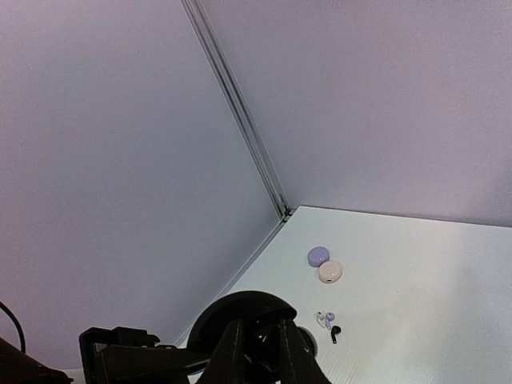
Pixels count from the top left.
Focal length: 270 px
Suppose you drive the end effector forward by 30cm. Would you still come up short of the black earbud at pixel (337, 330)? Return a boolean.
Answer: false
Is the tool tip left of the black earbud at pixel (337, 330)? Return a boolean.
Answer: true
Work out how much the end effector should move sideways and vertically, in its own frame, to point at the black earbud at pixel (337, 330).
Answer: right 13.9cm, then down 30.8cm
